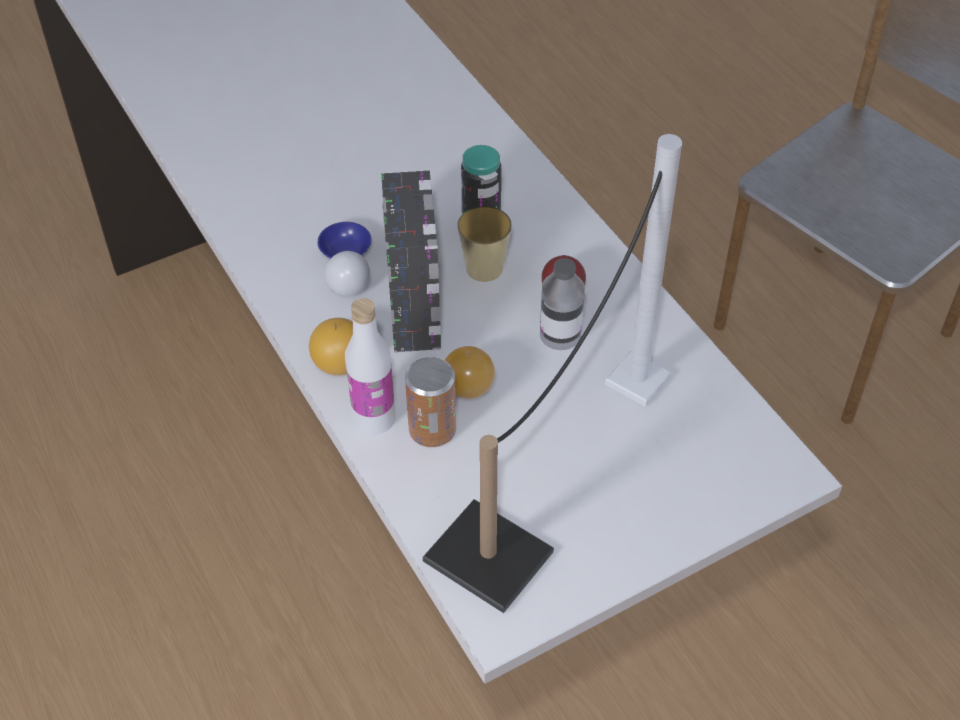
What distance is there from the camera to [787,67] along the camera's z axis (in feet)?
12.814

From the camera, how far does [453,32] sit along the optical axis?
4.014 m

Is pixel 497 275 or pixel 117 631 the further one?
pixel 117 631

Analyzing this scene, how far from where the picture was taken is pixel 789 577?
2.836m

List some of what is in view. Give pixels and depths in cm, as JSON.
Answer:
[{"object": "bowl", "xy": [344, 239], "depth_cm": 213.8}, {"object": "box", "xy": [412, 260], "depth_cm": 185.2}]

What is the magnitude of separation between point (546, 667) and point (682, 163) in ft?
5.002

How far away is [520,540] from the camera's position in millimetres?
1772

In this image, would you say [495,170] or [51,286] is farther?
[51,286]

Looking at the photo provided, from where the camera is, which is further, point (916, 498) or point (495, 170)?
point (916, 498)

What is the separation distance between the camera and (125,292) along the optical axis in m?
3.354

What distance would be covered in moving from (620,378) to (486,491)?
0.383 metres

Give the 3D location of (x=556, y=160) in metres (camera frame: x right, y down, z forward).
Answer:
(0.204, -0.531, 3.657)

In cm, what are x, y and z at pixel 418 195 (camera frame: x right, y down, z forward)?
(-8.5, -22.7, 189.6)

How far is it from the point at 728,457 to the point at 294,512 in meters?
1.312

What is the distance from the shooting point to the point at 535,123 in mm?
3753

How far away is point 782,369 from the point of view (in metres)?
3.193

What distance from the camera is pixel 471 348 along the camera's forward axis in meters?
1.914

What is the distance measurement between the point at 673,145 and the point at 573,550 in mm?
537
